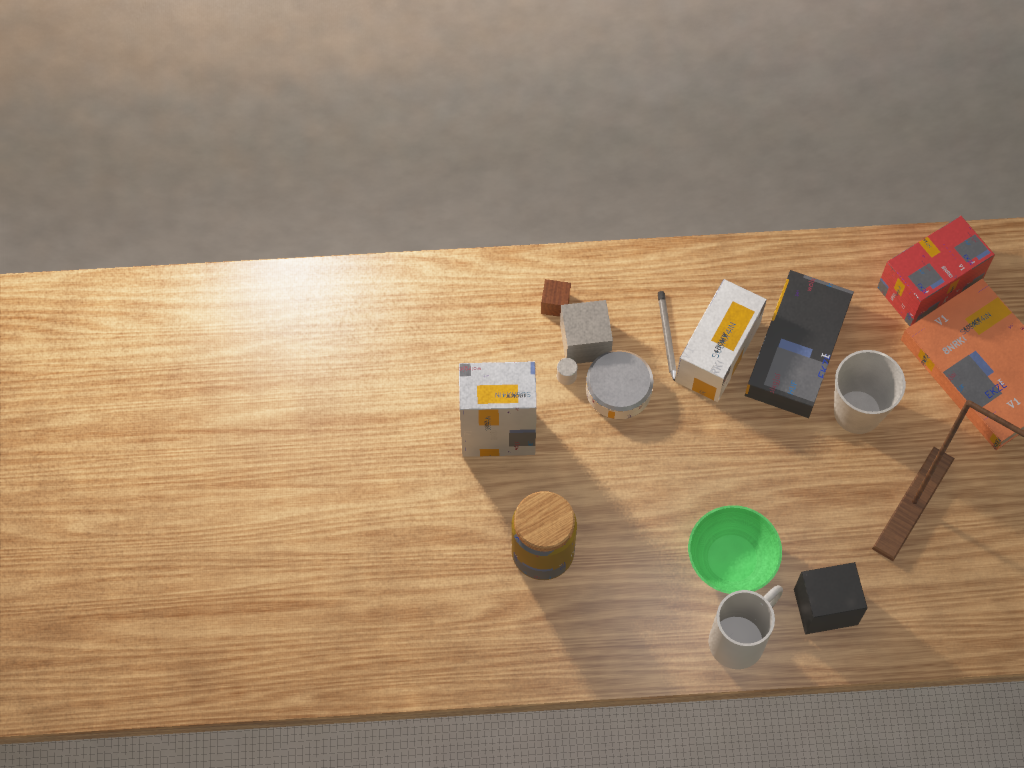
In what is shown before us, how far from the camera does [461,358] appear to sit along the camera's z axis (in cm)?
249.6

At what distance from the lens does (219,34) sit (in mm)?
2514

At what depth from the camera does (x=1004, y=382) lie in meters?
2.451

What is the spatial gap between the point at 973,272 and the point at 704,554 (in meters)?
0.513

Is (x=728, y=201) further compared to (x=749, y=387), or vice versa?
(x=728, y=201)

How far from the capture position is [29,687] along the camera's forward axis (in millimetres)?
2318

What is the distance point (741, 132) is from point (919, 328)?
48.9 centimetres

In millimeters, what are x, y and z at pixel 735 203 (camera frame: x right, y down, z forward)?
(349, -282, 3016)

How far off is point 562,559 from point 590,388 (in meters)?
0.243

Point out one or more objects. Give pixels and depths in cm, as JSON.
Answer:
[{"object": "cube", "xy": [585, 330], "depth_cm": 244.8}, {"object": "can", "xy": [619, 384], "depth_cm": 244.3}]

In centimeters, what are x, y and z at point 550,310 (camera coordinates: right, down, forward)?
(5.0, -9.6, 250.9)

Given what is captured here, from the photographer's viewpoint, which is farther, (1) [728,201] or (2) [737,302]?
(1) [728,201]

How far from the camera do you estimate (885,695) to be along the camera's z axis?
3.022 meters

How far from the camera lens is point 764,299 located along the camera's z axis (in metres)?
2.448

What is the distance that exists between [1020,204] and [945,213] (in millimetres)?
118

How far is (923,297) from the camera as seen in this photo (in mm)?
2449

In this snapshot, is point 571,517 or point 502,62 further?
point 502,62

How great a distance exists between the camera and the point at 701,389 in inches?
96.94
